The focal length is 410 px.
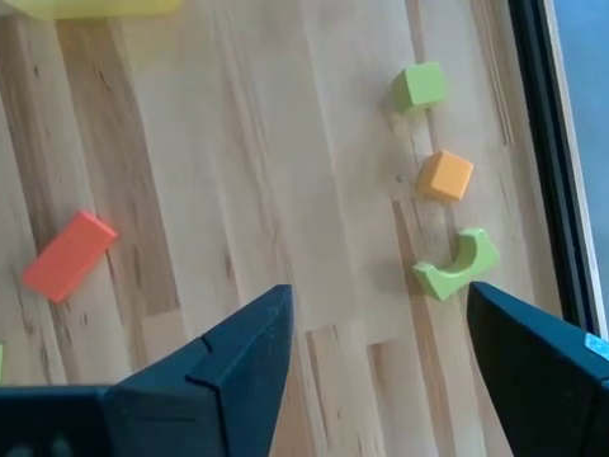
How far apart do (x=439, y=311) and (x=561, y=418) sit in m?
0.292

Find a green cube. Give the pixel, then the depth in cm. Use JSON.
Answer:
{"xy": [420, 86], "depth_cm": 30.8}

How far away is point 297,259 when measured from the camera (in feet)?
1.086

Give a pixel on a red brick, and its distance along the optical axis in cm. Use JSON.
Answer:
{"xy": [69, 254], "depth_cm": 30.0}

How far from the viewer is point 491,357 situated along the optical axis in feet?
0.288

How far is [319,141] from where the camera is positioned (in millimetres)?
332

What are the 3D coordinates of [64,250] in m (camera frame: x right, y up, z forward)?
(-0.165, -0.015, 0.299)

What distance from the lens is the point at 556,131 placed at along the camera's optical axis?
0.341 metres

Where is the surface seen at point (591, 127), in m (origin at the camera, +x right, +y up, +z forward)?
(0.957, 0.337, 1.278)

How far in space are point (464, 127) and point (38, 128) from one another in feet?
1.082

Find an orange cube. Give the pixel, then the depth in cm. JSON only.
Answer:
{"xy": [447, 177], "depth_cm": 31.1}

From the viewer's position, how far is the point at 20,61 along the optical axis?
31.0cm

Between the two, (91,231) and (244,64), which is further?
(244,64)

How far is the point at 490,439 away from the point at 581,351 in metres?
0.352

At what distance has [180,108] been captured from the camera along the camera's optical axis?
321mm

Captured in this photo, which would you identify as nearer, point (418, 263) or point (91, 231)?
point (91, 231)

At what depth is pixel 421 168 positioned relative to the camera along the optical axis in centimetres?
34.0

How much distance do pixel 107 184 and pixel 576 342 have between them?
1.045ft

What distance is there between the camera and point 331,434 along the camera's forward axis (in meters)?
0.335
